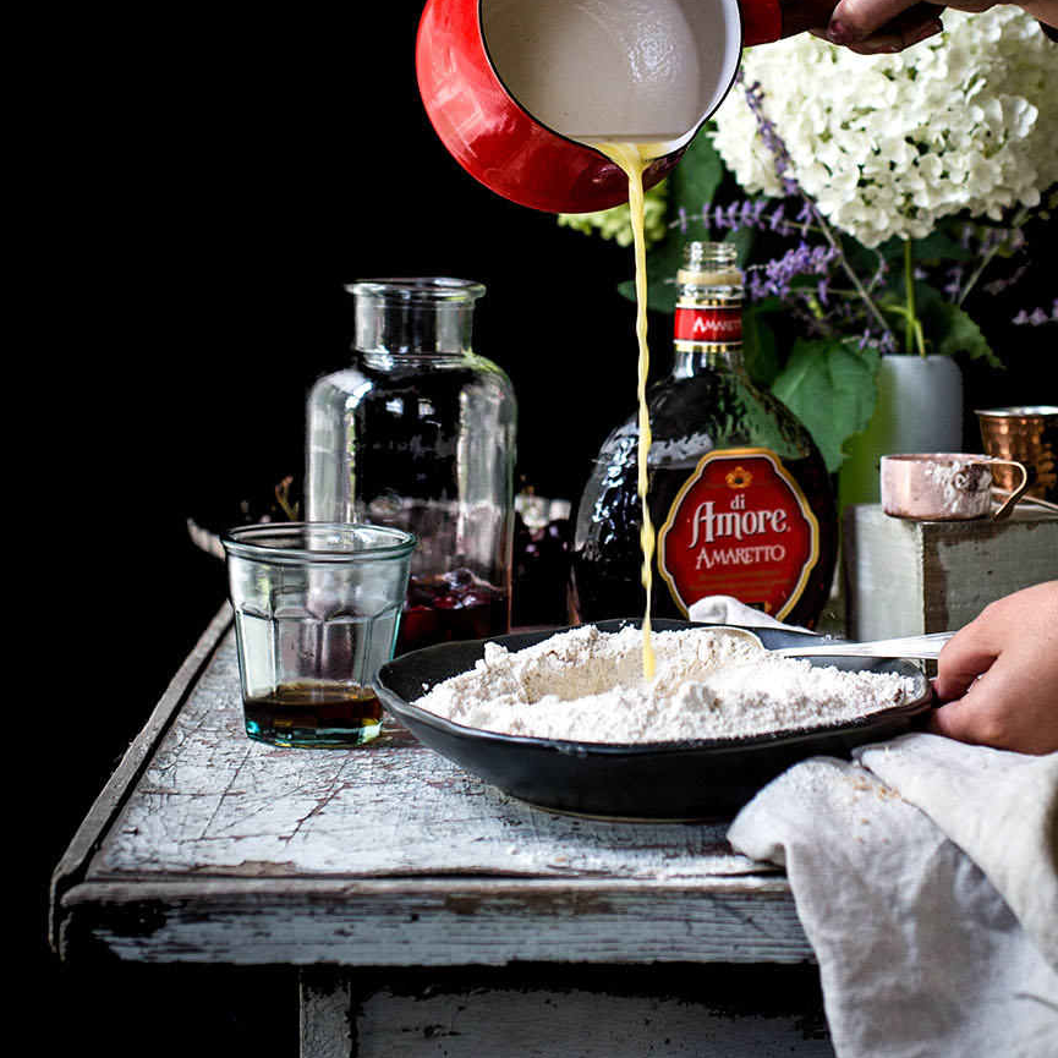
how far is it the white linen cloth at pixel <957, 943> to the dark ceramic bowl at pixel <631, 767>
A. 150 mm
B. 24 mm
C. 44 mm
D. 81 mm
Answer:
A
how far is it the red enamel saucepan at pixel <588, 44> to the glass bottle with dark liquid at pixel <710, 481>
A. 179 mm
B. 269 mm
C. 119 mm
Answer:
B
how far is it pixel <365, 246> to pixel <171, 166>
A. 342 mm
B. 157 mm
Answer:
B
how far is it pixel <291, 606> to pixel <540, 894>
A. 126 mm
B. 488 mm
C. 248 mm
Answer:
C
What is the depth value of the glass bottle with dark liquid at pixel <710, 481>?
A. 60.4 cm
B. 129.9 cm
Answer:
B
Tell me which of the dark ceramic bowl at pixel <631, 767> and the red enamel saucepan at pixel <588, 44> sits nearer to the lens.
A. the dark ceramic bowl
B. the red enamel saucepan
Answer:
A
